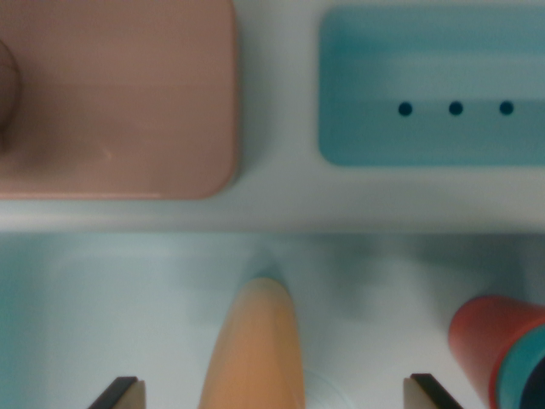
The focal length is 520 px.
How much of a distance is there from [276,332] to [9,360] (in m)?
0.102

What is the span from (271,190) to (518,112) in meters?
0.092

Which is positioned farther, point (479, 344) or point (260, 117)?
point (479, 344)

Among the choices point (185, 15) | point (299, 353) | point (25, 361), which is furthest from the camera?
point (25, 361)

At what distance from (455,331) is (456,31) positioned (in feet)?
0.322

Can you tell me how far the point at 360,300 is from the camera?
0.190 meters

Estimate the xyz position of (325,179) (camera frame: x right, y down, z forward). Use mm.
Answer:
(12, -8, 128)

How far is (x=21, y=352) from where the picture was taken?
18.6 centimetres

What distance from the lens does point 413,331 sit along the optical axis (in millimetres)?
190

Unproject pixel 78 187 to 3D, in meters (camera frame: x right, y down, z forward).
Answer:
(-0.043, -0.005, 0.115)

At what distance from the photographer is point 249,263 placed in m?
0.190

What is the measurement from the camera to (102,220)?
12.8cm

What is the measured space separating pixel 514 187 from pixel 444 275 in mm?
66

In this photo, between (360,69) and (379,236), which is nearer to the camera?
(360,69)

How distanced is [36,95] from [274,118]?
0.175ft

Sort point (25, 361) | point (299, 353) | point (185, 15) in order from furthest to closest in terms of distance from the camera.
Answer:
point (25, 361) > point (299, 353) > point (185, 15)

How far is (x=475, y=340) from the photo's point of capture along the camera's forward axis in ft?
0.522

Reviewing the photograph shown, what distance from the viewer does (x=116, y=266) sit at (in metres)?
0.190

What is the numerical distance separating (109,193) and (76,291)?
90 mm

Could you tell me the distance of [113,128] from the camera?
0.372 feet

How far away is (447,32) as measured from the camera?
0.147m

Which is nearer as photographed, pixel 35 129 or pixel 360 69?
pixel 35 129

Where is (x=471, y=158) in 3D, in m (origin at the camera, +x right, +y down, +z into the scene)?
(0.063, -0.016, 0.168)
